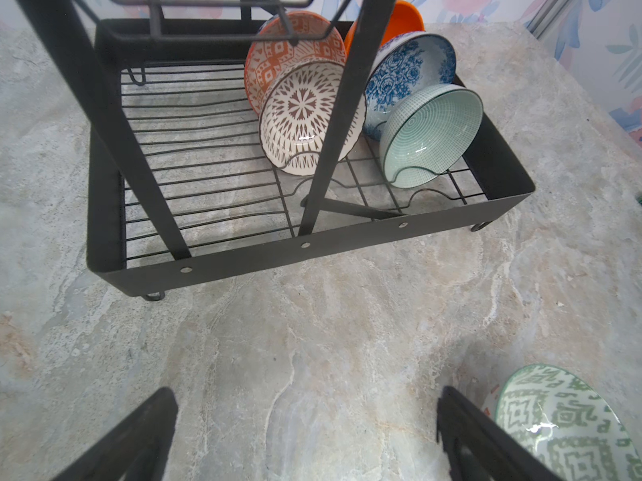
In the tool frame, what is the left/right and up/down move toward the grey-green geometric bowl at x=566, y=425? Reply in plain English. Correction is 9.0 inches to the right and 5.8 inches down.
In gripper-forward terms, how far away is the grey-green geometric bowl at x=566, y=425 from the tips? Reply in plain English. Approximately 3.1 inches.
